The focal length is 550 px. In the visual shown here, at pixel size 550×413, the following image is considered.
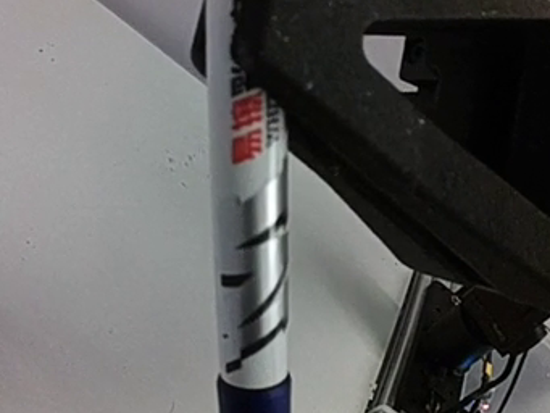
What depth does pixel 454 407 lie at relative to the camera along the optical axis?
50.8 centimetres

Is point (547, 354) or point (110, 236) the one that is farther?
point (547, 354)

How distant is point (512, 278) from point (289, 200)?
549mm

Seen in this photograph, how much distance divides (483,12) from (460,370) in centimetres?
52.4

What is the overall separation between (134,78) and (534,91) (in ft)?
1.933

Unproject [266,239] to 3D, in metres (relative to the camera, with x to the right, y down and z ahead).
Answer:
(-0.001, 0.004, 0.072)

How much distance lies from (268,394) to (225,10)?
2.04 inches

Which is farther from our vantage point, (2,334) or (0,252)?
(0,252)

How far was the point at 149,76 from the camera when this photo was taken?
2.101 ft

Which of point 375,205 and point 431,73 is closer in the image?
point 375,205

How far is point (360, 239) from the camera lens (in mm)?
649

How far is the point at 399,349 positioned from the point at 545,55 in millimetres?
503

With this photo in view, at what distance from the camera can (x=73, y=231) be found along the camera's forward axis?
0.446 metres

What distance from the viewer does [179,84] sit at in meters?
0.662

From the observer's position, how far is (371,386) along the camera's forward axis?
508 mm

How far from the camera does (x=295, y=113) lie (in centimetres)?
6.9

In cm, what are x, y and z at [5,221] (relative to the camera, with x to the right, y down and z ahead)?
(-22.1, 1.4, 41.4)

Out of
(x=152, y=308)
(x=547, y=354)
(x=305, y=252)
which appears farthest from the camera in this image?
(x=547, y=354)

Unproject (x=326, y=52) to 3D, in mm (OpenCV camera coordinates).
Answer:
(6, -19, 65)

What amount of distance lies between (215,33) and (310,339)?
0.468 meters

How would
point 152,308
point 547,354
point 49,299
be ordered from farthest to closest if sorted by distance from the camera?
point 547,354 > point 152,308 > point 49,299

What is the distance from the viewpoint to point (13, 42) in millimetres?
551

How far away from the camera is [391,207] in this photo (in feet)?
0.284
